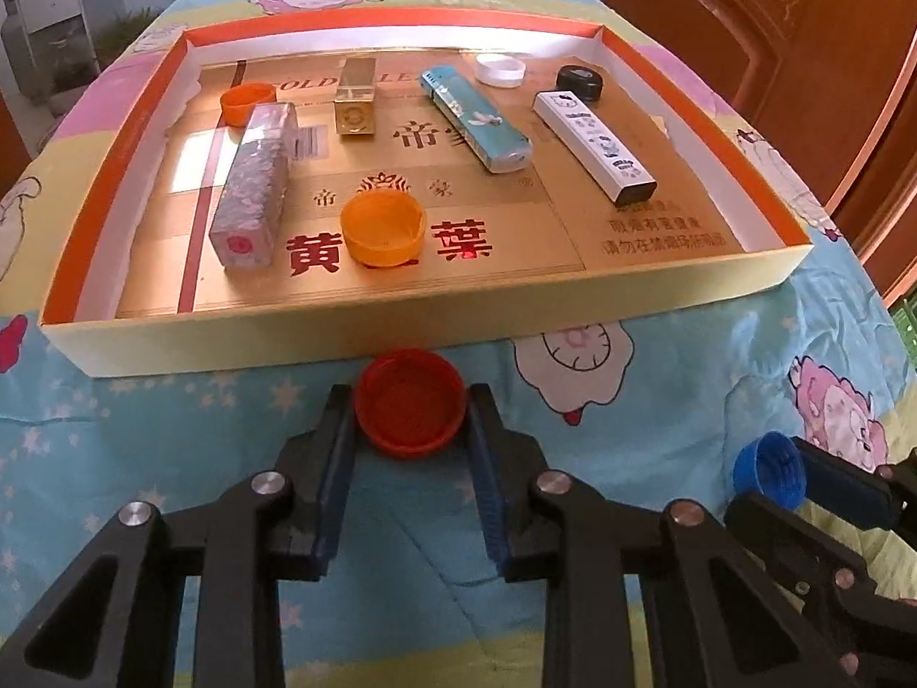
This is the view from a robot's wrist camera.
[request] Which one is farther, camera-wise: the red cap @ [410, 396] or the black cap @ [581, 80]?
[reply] the black cap
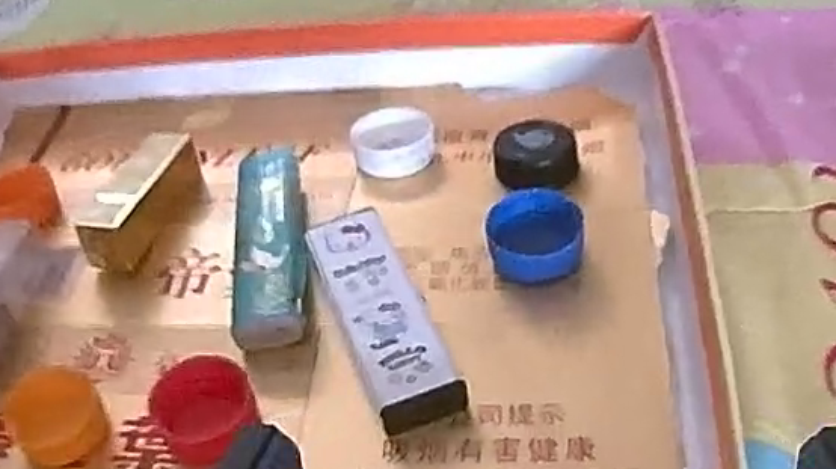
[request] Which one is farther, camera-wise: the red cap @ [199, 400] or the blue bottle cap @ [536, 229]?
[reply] the blue bottle cap
